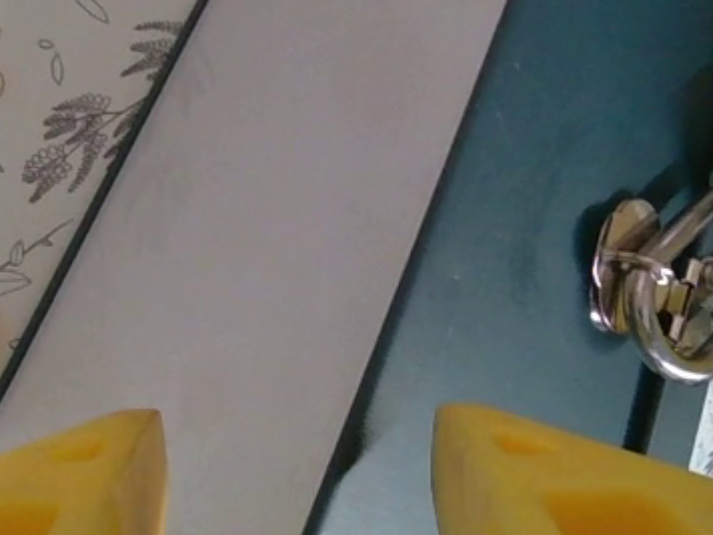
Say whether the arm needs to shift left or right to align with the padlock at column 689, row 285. Right for the padlock at column 689, row 285.
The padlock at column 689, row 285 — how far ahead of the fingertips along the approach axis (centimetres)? Close to 4.2 cm.
